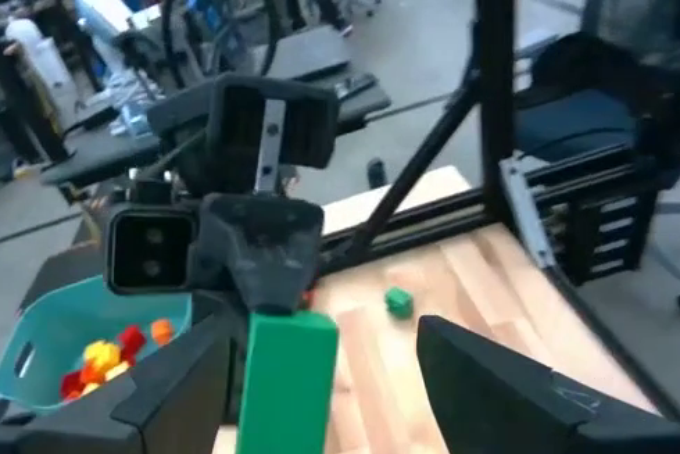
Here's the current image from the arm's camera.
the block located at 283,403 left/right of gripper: left
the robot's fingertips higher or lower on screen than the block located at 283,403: higher
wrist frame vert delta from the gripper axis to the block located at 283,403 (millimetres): 40 down
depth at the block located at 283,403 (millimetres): 145
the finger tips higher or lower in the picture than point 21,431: higher
